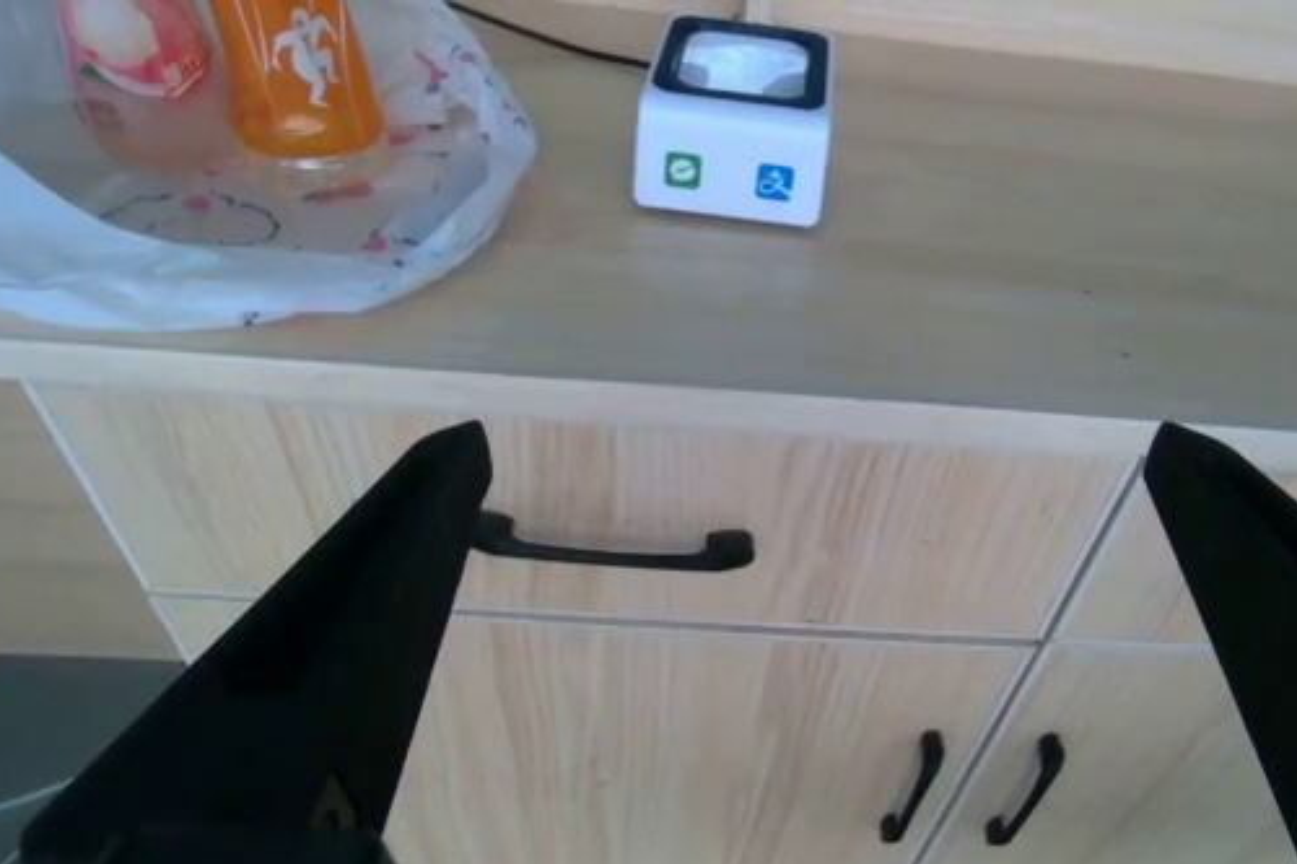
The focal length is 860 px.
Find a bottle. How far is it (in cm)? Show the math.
Pixel: (309, 128)
Edge pixels: (231, 101), (371, 78)
Size in the image = √((371 − 231)² + (101 − 78)²) = 142 px
Actual size ≈ 6.2 cm
Distance = focal length × actual size ÷ size in the image = 860 × 6.2 ÷ 142 = 37.5 cm
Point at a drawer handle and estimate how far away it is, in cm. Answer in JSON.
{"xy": [730, 548], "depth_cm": 37.7}
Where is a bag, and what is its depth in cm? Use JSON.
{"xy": [84, 245], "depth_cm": 26.9}
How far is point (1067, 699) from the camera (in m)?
0.486
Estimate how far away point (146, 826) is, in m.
0.065
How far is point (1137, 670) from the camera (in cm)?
47.1
